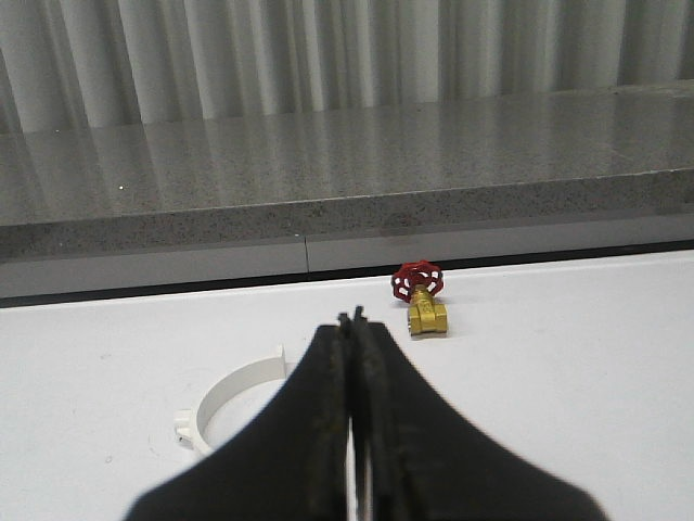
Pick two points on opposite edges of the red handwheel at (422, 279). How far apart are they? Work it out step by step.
Real span ≈ 4.9 cm
Endpoints: (393, 285), (442, 275)
Span in pixels = √((442 - 393)² + (285 - 275)²) = 50 px
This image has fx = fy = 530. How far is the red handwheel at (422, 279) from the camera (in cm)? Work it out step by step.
Depth = focal length · real span / span in pixels = 530 · 4.9 / 50 = 51.9 cm
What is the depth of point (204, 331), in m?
0.52
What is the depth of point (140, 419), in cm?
41.2
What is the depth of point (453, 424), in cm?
7.8
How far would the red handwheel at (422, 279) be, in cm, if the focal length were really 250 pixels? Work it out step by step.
Depth = focal length · real span / span in pixels = 250 · 4.9 / 50 = 24.5 cm
